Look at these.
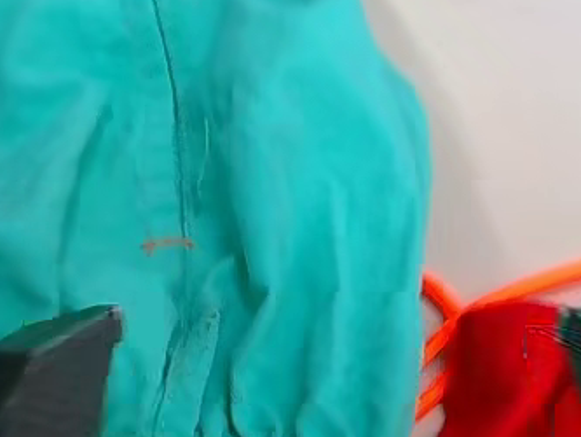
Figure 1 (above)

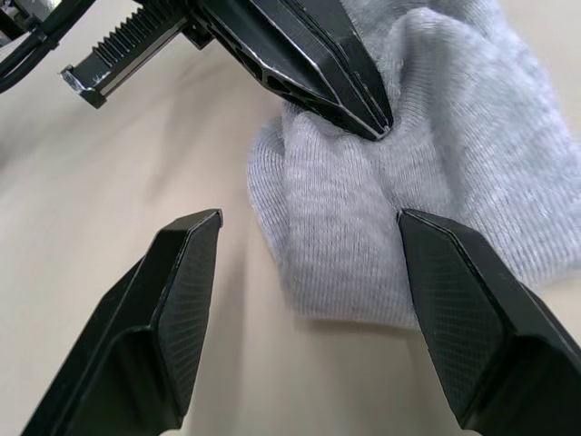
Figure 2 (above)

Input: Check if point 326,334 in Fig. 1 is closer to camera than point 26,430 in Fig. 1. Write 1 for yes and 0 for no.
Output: 0
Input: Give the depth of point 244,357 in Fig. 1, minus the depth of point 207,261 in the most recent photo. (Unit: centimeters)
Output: 3.7 centimeters.
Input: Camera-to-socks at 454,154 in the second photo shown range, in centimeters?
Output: ~9.8 centimeters.
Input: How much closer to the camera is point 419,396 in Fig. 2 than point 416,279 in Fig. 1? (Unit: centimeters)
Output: 5.6 centimeters.
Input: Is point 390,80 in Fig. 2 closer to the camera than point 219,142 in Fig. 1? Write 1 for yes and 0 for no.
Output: 1
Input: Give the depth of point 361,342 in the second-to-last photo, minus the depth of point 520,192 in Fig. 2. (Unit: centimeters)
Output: 4.4 centimeters.
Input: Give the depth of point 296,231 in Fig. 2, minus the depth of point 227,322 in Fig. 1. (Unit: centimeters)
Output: -3.2 centimeters.
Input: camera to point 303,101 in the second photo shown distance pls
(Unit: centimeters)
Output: ~11.6 centimeters.
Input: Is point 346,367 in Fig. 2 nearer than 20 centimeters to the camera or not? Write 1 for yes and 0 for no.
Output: 1
